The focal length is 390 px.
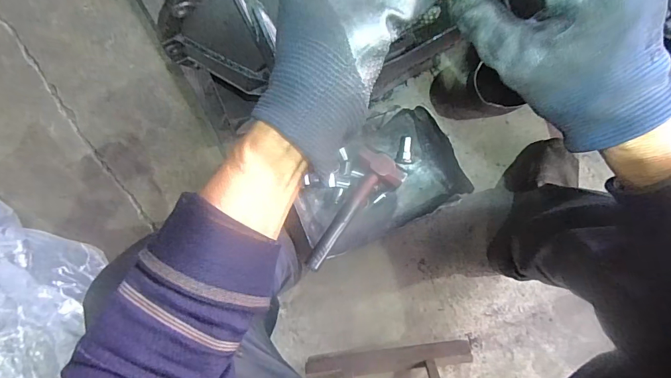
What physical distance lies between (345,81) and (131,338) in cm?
18.7

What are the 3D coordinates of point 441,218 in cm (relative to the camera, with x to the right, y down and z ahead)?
(20.2, 5.6, 74.0)

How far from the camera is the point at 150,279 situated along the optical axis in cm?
23.0

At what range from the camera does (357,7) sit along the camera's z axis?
21.1 cm

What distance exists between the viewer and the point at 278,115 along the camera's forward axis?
22.0 centimetres

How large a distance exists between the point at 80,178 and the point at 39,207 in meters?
0.110

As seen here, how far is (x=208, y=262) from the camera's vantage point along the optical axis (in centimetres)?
22.7

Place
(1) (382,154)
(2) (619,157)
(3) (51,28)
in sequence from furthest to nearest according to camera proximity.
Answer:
(3) (51,28) → (1) (382,154) → (2) (619,157)

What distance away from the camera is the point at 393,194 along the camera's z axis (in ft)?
2.394

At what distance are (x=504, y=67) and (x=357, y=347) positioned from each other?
0.659 metres

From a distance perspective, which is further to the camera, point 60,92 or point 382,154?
point 60,92

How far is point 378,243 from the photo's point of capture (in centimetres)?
74.1

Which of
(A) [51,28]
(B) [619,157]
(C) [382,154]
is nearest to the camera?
(B) [619,157]

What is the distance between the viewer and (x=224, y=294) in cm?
23.5

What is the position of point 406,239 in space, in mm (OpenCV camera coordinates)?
(136, 96, 748)

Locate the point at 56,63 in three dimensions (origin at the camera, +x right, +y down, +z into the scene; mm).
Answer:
(-568, -254, 791)

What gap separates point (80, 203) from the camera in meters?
0.804

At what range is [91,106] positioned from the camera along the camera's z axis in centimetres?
79.4

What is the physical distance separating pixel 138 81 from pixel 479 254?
2.452ft

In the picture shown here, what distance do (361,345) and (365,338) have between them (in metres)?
0.017

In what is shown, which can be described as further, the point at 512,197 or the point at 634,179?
the point at 512,197

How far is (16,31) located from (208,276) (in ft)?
2.886

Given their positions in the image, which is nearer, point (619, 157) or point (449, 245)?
point (619, 157)
